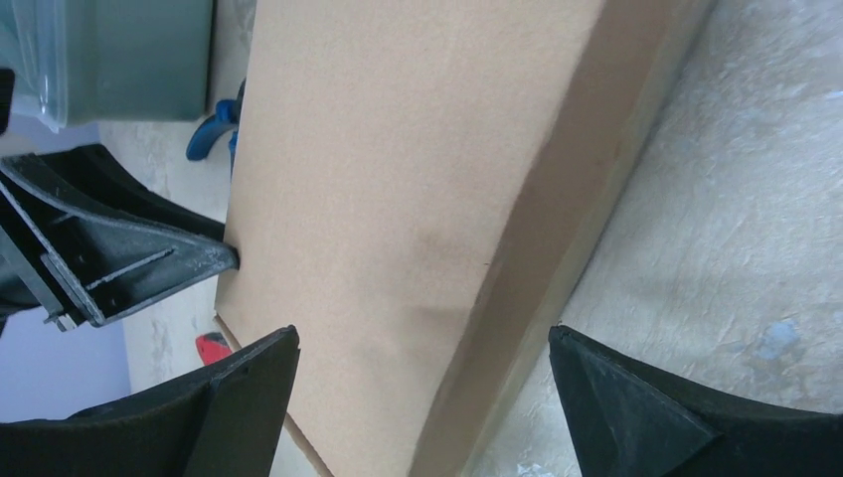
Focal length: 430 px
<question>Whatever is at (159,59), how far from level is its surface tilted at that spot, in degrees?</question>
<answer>83 degrees</answer>
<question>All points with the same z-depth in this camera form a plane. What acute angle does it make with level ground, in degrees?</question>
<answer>43 degrees</answer>
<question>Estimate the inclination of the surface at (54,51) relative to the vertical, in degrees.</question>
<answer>36 degrees</answer>
